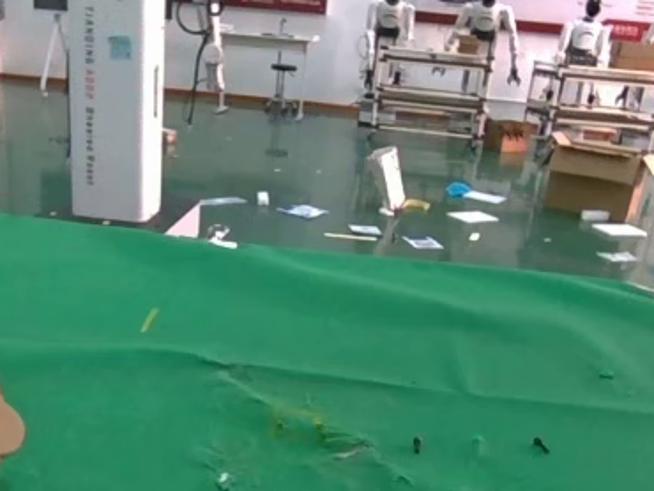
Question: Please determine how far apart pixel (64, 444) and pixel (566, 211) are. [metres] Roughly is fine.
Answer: 4.5 meters

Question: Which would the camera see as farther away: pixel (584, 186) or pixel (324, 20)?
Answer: Pixel (324, 20)

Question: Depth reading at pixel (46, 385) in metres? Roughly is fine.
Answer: 0.5 meters

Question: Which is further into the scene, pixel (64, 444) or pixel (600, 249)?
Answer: Pixel (600, 249)

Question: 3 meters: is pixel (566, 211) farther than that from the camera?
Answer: Yes

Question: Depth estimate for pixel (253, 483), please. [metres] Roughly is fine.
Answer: 0.4 meters

